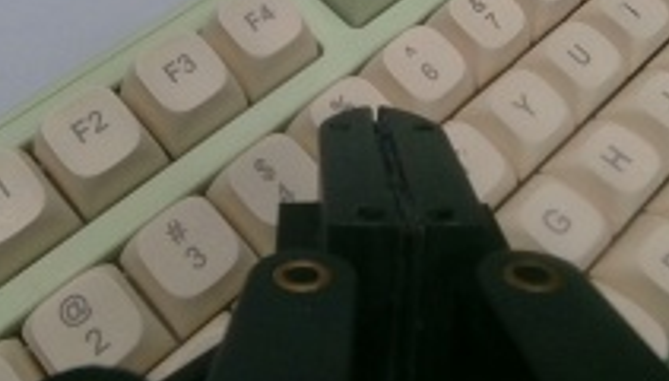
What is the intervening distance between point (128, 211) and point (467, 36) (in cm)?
7.4

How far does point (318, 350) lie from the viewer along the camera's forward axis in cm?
6.2

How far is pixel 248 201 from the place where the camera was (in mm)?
116

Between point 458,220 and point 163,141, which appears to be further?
point 163,141

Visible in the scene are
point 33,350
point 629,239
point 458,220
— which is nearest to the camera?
point 458,220

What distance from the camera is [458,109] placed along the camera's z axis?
5.41 inches

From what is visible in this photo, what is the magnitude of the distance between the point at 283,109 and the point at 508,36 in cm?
4.8

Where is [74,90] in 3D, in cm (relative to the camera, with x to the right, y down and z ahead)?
(-4.8, -1.8, 12.3)

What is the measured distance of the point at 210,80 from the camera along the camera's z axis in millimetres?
124

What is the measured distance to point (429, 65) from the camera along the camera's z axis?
0.133m

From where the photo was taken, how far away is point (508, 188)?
0.427 ft

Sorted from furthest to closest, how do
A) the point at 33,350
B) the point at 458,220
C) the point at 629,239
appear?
the point at 629,239 > the point at 33,350 > the point at 458,220

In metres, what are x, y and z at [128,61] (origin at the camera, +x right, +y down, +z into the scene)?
(-0.039, -0.024, 0.125)

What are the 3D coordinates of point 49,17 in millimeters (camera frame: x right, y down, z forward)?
(-75, -45, 174)

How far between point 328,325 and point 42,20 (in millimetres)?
144

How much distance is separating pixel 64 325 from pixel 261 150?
0.042 metres

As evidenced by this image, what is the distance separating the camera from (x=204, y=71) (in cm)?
12.4

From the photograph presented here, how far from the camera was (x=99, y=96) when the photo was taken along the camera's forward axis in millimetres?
118

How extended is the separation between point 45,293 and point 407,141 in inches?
2.59

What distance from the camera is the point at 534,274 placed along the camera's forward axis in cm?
7.3

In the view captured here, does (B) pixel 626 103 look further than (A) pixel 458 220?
Yes

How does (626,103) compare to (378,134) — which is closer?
(378,134)

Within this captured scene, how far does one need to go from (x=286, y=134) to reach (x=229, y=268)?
0.028 meters
